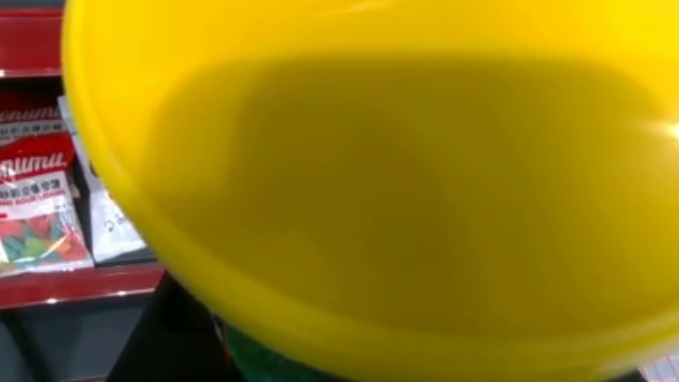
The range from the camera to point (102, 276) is 26.1 inches.
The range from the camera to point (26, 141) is 26.8 inches.
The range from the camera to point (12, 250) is 25.0 inches.
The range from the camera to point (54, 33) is 13.2 inches.
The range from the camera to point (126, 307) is 40.6 inches.
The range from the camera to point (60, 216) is 25.7 inches.
